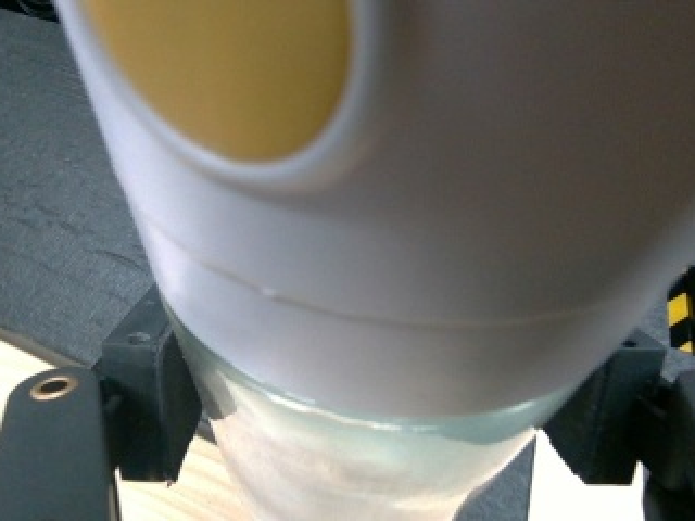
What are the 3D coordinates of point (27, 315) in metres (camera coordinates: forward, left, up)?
(0.156, 0.112, -0.019)

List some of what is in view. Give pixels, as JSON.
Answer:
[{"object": "white cap", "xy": [463, 218]}, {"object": "yellow disc", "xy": [222, 66]}]

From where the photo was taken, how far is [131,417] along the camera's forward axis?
7.2cm

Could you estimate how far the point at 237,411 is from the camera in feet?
0.241

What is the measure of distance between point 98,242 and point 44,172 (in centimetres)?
5.7

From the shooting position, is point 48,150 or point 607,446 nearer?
point 607,446

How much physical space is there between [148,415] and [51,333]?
0.351 feet

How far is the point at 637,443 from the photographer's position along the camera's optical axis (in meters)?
0.077

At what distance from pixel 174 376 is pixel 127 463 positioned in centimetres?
1.5

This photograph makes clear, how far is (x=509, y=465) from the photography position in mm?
136

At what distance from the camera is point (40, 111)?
0.238 meters

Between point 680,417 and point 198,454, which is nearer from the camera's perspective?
point 680,417

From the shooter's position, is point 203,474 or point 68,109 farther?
point 203,474

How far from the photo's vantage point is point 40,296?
0.162m

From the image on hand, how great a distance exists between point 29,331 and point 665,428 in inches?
6.86

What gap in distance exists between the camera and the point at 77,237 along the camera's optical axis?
182 millimetres

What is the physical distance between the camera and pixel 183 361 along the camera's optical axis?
0.079 m

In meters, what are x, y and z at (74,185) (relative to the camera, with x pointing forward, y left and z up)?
(0.202, 0.122, 0.034)
